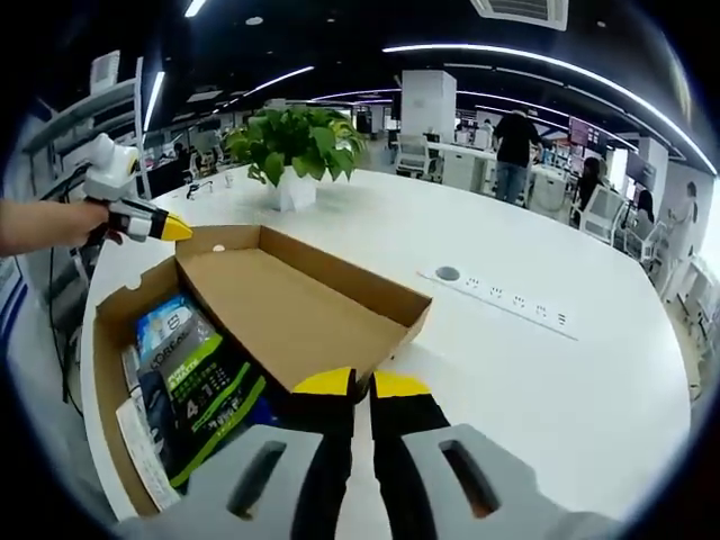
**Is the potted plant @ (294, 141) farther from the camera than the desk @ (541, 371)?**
Yes

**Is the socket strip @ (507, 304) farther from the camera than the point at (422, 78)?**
No

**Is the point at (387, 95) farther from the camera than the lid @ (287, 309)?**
Yes

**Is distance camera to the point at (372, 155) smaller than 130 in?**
No

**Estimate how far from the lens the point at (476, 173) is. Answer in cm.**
It's about 261.1 cm away.

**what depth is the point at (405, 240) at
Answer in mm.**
Close to 470 mm.

